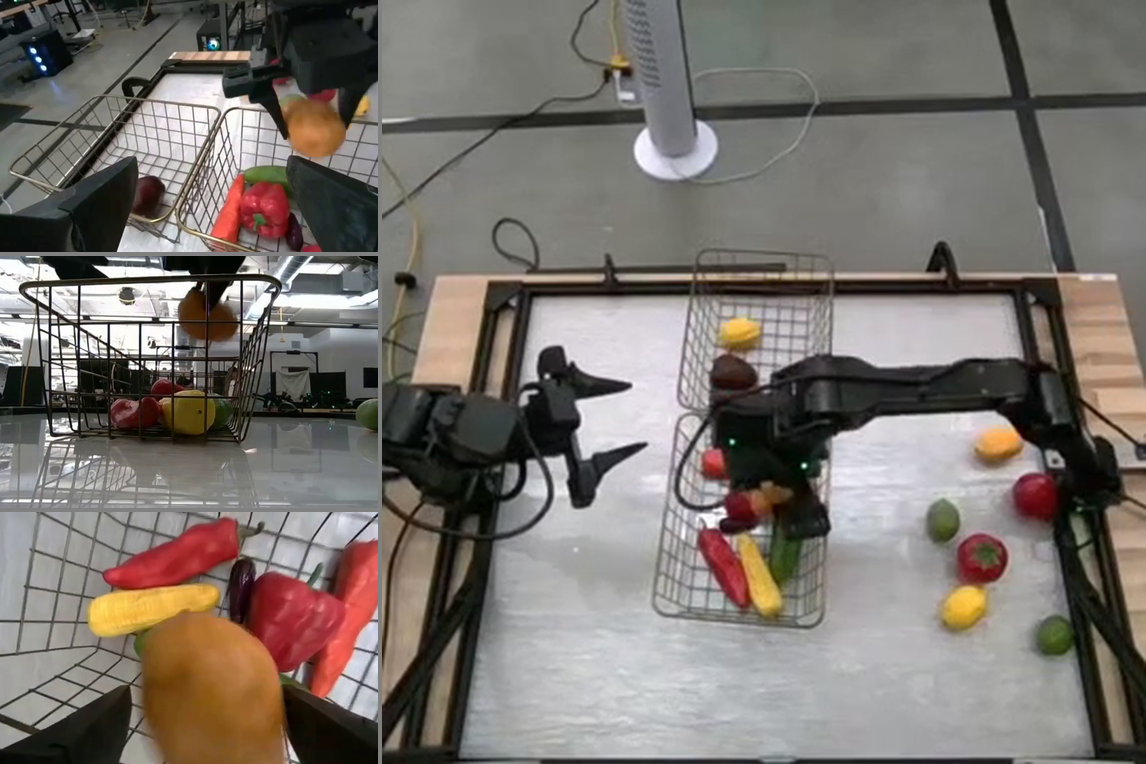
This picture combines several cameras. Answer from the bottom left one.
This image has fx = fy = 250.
1. At what distance from the camera does the long red pepper near (172, 555) appear?
21.3 cm
2. State whether the long red pepper near (172, 555) appears left or right of the gripper.
left
3. gap between jaw tips and the yellow corn cob near (151, 609)?
11.8 cm
4. Determine the left-right offset of the red bell pepper near (295, 617) from the fingertips.
right: 7.1 cm
5. To aim at the red bell pepper near (295, 617), must I shift up or down in what my camera sees?
up
6. how much further does the gripper need to advance to be level with the red bell pepper near (295, 617)
8.3 cm
7. Seen from my wrist camera, is the long red pepper near (172, 555) above or below my line, and how far?
up: 5.9 cm
